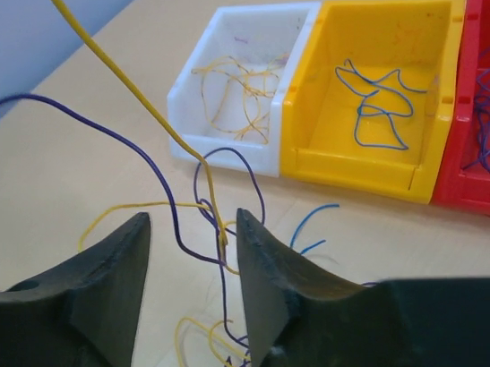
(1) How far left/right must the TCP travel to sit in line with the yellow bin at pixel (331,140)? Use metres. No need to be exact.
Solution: 0.13 metres to the right to line up with the yellow bin at pixel (331,140).
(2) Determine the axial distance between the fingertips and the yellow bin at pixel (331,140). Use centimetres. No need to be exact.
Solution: About 17 centimetres.
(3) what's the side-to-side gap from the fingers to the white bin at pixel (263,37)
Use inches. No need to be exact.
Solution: It comes to 3 inches to the right.
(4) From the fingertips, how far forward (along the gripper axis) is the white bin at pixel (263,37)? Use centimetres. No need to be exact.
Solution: Still 30 centimetres.
